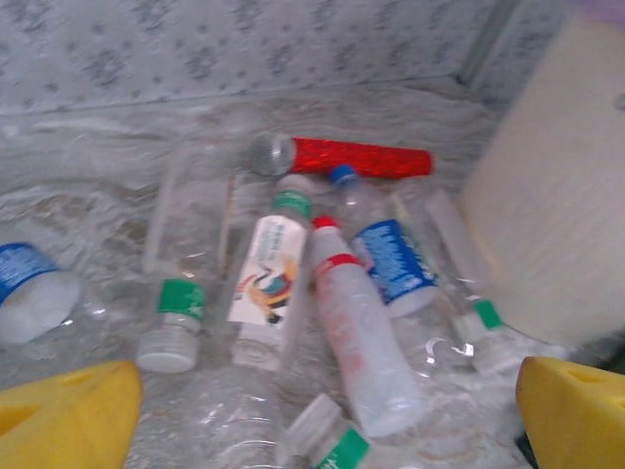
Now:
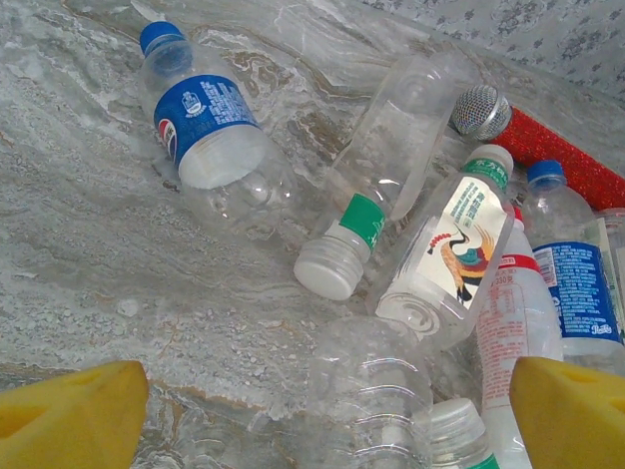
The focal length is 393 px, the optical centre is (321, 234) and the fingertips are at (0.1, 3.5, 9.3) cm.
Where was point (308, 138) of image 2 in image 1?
[127, 245]
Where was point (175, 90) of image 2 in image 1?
out of view
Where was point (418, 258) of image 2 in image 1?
[228, 308]
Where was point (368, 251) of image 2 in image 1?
[194, 320]
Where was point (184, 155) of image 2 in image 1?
out of view
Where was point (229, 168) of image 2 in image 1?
[33, 318]
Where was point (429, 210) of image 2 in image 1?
[238, 259]
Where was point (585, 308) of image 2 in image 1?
[396, 273]
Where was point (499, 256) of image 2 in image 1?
[311, 268]
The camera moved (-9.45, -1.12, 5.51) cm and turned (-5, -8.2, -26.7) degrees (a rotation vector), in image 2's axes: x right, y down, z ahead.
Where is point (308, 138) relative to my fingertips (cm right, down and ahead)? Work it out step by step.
Same point in image 1: (127, 245)
Lens distortion: small
Corrected for the turn = (127, 245) rotated by (5, 8.2, 26.7) degrees = (212, 140)
Shift in x = 212 − 308 = -96 px
Pixels from centre = 212 − 321 = -109 px
Depth = (focal length × move right − pixels from centre × move ahead) ÷ shift = (393 × (-9.45) − (-109) × 5.51) ÷ (-96) = (-3713.85 − (-600.59)) ÷ (-96) = -3113.26 ÷ (-96) = 32.4 cm
Right of the camera = (x − centre x) × depth ÷ focal length = (308 − 321) × 32.4 ÷ 393 = -1.1 cm
Down from the camera = (y − centre y) × depth ÷ focal length = (138 − 234) × 32.4 ÷ 393 = -7.9 cm
From the fingertips = (right, down, depth) − fingertips = (-1.1, -7.9, 32.4) − (0.1, 3.5, 9.3) = (-1.2, -11.4, 23.1) cm
Is that point where the fingertips would close? no
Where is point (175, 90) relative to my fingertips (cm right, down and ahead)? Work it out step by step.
Same point in image 1: out of view, so can't triangulate
Depth ≈ 22.6 cm
Right of the camera ≈ -8.5 cm
Down from the camera ≈ -8.4 cm
From the fingertips = (right, down, depth) − fingertips = (-8.5, -8.4, 22.6) − (0.1, 3.5, 9.3) = (-8.6, -11.9, 13.3) cm
Is that point where the fingertips would close? no
